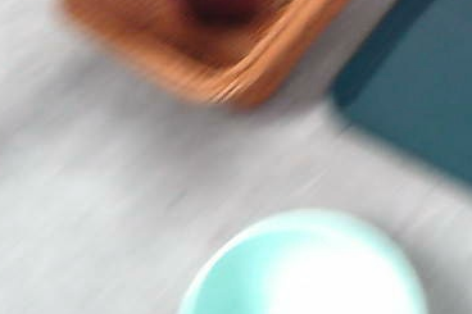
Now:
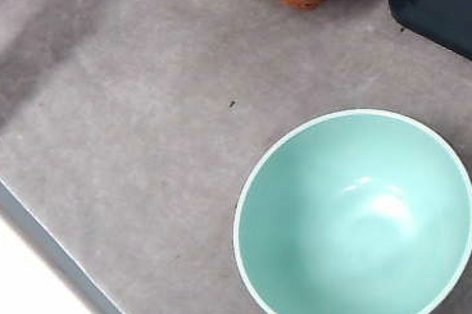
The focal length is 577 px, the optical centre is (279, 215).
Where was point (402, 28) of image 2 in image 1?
[342, 129]
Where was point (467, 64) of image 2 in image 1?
[406, 165]
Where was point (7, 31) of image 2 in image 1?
out of view
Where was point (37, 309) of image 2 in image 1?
out of view
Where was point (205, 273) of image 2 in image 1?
out of view
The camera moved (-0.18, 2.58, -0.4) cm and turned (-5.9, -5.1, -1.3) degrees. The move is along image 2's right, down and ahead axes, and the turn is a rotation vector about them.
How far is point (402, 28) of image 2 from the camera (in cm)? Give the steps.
Match in image 1: (342, 129)
Lens distortion: small
Without the rotation = (342, 129) rotated by (5.9, 5.1, 1.3) degrees = (399, 67)
Disparity in y = 67 - 28 = 39 px
Pixels from centre = 67 - 215 = -148 px
Depth = (focal length * move down - pixels from centre * move ahead) / disparity = (577 * 2.58 - (-148) * (-0.4)) / 39 = (1488.66 - 59.2) / 39 = 1429.46 / 39 = 36.7 cm
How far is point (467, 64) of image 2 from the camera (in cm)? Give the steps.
Match in image 1: (406, 165)
Lens distortion: small
Without the rotation = (406, 165) rotated by (5.9, 5.1, 1.3) degrees = (465, 106)
Disparity in y = 106 - 64 = 42 px
Pixels from centre = 106 - 215 = -109 px
Depth = (focal length * move down - pixels from centre * move ahead) / disparity = (577 * 2.58 - (-109) * (-0.4)) / 42 = (1488.66 - 43.6) / 42 = 1445.06 / 42 = 34.4 cm
